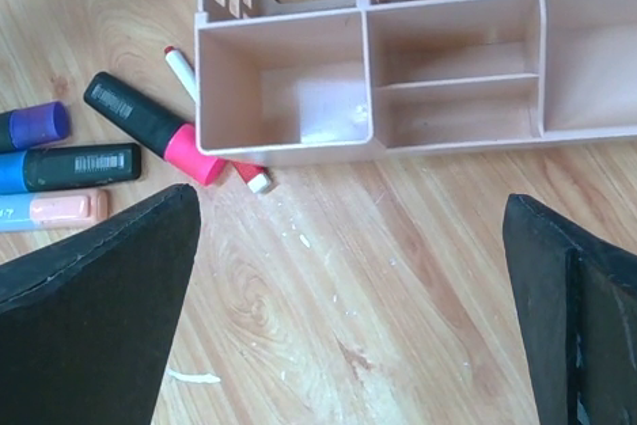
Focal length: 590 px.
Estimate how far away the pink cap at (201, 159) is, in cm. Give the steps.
True size ≈ 3.6 cm
Opposite edges: (172, 137), (219, 173)
Size in pixels = √((219 − 172)² + (173 − 137)²) = 59 px
Depth = focal length × true size / size in pixels = 590 × 3.6 / 59 = 36.0 cm
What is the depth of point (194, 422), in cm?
34.6
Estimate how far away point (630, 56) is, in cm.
33.2
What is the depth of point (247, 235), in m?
0.356
